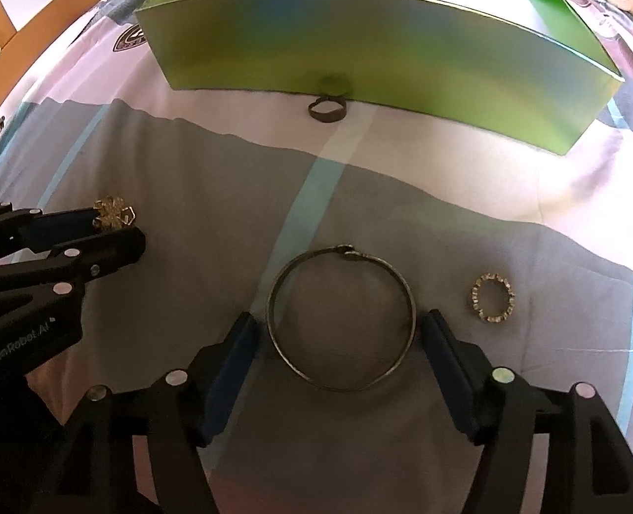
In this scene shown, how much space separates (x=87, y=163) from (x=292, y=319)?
18.4cm

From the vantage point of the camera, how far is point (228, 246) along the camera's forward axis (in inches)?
5.33

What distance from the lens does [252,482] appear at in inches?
3.95

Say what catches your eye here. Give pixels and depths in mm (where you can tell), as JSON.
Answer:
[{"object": "metal bangle", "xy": [340, 319]}, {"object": "green box", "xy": [375, 61], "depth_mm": 127}, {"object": "dark ring", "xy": [328, 107]}, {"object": "small beaded ring", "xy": [494, 297]}]

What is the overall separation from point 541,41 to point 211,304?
0.19 metres

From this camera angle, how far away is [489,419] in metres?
0.06

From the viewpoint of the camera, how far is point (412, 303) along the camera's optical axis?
0.392 feet

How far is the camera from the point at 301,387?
0.372 ft

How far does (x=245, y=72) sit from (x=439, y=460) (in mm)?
222

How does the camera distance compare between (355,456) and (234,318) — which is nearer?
(355,456)

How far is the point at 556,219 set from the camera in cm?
12.5

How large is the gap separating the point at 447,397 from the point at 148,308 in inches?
5.12

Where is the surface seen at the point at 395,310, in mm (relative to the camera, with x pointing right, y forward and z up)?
(32, 120, -22)

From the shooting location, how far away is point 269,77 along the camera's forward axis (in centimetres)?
15.5

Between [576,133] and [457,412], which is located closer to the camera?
[457,412]

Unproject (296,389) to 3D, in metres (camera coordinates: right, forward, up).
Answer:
(-0.008, 0.113, -0.053)

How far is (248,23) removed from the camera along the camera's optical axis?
119 mm
